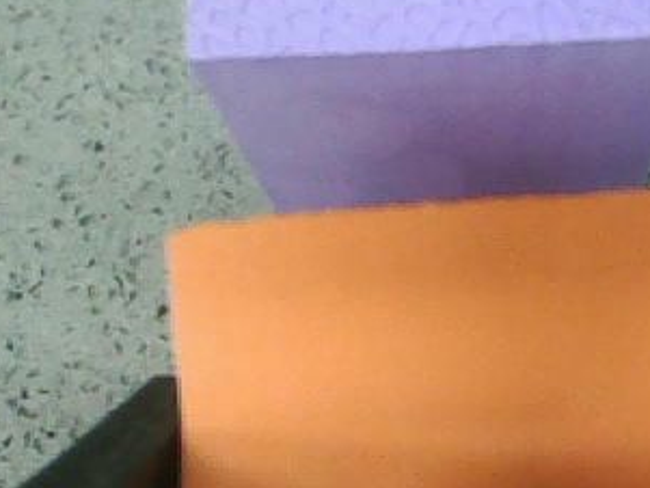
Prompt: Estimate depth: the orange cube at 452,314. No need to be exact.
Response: Depth: 10 cm.

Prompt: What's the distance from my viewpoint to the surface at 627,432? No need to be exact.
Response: 10 cm from the camera.

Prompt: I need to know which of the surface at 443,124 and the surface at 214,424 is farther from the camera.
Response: The farther one is the surface at 443,124.

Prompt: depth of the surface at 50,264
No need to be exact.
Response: That's 18 cm.

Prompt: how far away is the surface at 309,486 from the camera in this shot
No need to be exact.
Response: Its depth is about 10 cm.

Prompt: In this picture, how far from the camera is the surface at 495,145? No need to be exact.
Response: The camera is 15 cm from the surface at 495,145.

